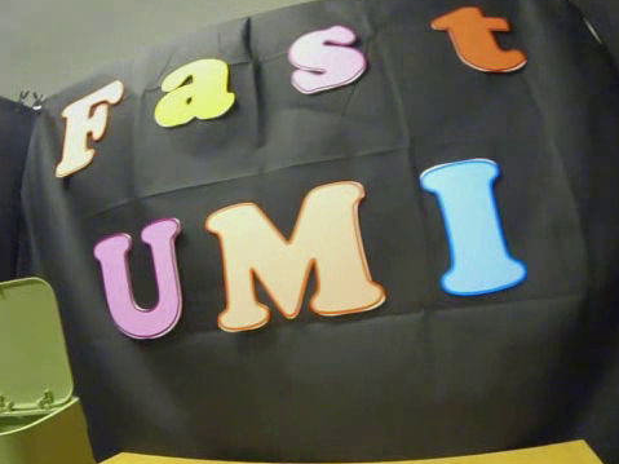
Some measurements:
[request] how far apart the spot at column 459, row 294 and the spot at column 30, row 101
I need it in cm. Format: JSON
[reply] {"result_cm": 150.3}
[request] how far apart the spot at column 22, row 308 and the spot at column 3, row 396
I need it in cm. Format: JSON
[reply] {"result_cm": 14.3}
[request] how far apart the spot at column 557, row 250 and the spot at column 552, row 173
I need it in cm. Format: JSON
[reply] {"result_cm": 18.4}
[request] From this vantage point, how far off is the spot at column 30, row 101, in cm? Format: JSON
[reply] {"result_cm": 121.1}
[request] Tell me how far into the scene the spot at column 22, row 308 sits, measured from the camera. I need it in cm. Format: JSON
[reply] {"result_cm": 47.0}
[request] From where this photo was taken, how far away is the spot at column 459, row 294, in cm? Format: JSON
[reply] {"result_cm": 75.7}
[request] please estimate depth for the spot at column 552, row 173
I need it in cm. Format: JSON
[reply] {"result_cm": 77.3}
